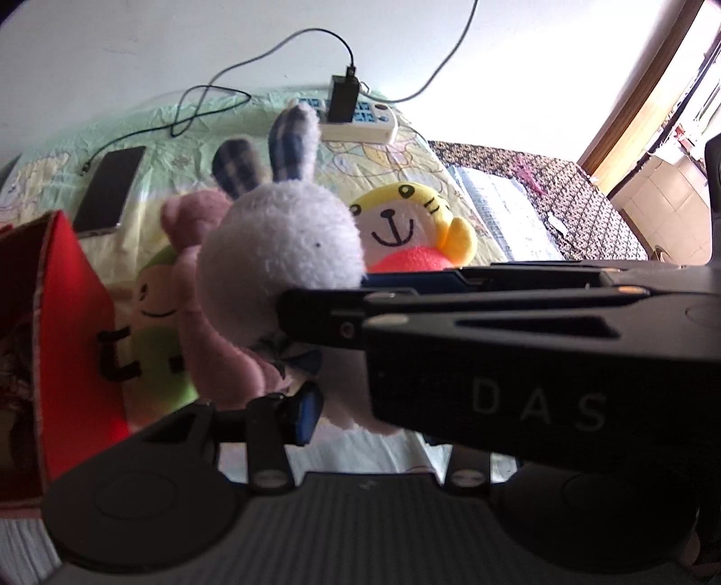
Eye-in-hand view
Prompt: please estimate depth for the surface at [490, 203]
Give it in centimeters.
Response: 64.7 cm

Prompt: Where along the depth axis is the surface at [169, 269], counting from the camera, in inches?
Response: 8.1 in

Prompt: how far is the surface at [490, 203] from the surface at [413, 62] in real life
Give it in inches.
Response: 13.4 in

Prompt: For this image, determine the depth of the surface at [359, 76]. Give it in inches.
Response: 21.8 in

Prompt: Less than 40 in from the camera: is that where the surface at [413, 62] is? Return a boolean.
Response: true

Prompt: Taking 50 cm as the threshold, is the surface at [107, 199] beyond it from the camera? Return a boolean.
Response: false

